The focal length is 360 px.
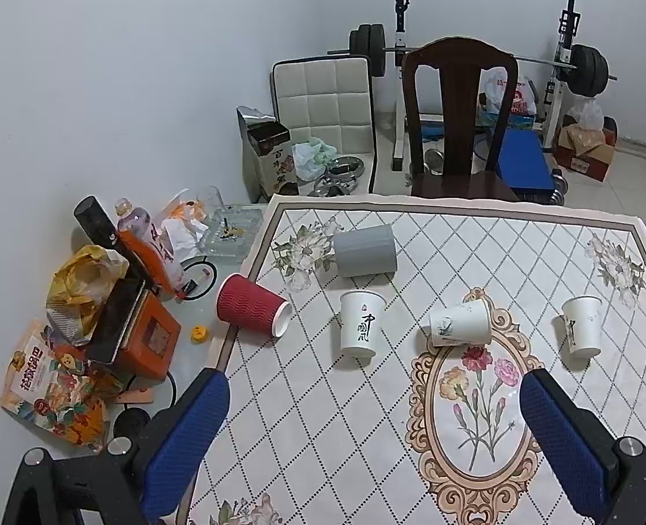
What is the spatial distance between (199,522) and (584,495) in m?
0.530

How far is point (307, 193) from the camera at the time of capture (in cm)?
130.1

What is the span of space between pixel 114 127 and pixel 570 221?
3.285ft

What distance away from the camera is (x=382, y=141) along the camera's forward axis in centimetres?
220.7

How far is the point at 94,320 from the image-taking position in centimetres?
52.7

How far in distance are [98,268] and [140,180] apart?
275 millimetres

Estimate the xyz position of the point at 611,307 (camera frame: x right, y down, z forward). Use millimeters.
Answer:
(520, 83, 482)

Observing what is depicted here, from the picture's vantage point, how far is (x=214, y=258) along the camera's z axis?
733 mm

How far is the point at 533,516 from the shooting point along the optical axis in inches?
12.48

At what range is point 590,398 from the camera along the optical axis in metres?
0.398

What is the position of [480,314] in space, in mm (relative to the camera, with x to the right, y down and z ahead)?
(225, 75, 468)

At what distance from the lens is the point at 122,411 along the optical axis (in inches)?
20.41

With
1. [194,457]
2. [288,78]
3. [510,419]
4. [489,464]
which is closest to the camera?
[194,457]

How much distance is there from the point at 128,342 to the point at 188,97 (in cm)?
67.6

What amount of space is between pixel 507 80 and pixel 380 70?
91.2cm

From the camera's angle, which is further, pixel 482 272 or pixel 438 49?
pixel 438 49

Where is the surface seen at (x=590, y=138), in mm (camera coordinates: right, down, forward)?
(1549, -757, 1554)

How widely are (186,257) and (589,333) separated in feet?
2.528

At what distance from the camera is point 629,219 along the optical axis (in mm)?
598

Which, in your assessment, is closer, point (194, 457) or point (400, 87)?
point (194, 457)

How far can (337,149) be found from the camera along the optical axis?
143.2 centimetres

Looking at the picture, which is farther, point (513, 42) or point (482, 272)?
point (513, 42)

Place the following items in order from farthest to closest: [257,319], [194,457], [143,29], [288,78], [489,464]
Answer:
[288,78]
[143,29]
[257,319]
[489,464]
[194,457]
